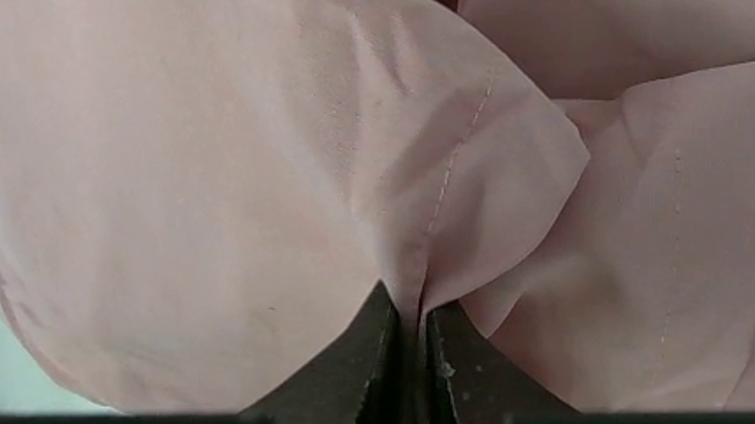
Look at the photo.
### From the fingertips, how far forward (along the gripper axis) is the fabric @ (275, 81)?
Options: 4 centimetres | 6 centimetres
4 centimetres

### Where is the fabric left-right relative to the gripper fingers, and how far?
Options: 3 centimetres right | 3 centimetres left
3 centimetres left

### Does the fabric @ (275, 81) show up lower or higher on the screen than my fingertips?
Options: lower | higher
higher

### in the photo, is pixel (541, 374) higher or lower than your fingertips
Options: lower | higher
lower

